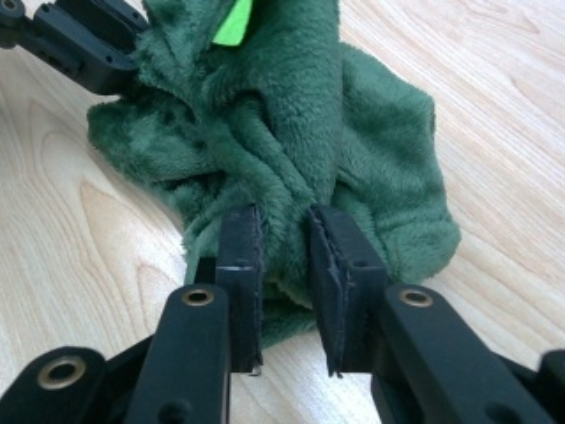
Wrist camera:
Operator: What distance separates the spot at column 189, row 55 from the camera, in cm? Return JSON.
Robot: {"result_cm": 13.1}
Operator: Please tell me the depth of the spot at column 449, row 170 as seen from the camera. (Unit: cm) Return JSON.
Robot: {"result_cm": 19.8}
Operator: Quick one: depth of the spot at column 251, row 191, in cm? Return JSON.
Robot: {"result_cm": 10.5}
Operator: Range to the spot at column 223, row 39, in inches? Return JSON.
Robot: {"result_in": 4.7}
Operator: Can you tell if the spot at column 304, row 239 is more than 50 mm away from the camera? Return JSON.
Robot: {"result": true}
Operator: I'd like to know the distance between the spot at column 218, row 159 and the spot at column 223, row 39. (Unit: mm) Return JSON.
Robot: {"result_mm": 38}
